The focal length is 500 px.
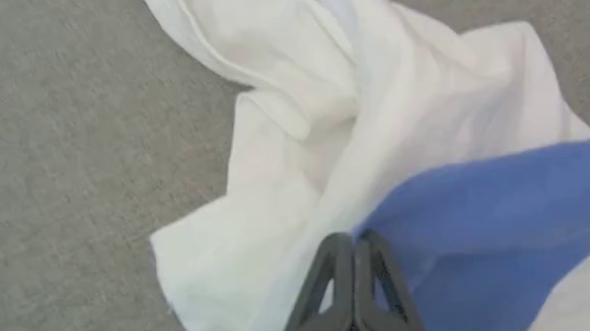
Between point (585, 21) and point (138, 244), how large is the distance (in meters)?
0.23

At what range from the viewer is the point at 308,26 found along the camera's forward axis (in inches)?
7.32

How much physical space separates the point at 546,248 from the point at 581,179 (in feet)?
0.07

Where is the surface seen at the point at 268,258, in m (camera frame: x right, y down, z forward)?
(-0.008, 0.028, 0.150)

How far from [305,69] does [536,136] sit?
8.6 centimetres

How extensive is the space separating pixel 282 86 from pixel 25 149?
3.60 inches

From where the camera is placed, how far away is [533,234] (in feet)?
0.41

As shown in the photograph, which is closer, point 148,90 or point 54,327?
point 54,327

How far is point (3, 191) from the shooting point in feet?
0.59

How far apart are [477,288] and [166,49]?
0.16 m

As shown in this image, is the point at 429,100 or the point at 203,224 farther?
the point at 203,224

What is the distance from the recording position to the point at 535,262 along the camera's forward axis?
0.13m

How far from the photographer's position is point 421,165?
0.14 meters

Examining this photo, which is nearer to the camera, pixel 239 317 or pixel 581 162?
pixel 581 162

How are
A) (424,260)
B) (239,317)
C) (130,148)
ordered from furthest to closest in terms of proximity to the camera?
(130,148) → (239,317) → (424,260)

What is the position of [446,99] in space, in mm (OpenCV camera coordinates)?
(43, -19, 138)

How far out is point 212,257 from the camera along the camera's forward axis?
15.7 centimetres

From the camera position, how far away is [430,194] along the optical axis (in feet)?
0.40

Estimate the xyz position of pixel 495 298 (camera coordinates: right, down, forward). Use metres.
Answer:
(0.052, 0.035, 0.125)

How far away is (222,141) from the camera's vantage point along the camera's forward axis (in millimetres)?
189

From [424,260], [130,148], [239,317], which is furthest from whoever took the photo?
[130,148]

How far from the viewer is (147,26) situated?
0.22 m

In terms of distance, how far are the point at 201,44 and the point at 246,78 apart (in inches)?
0.93
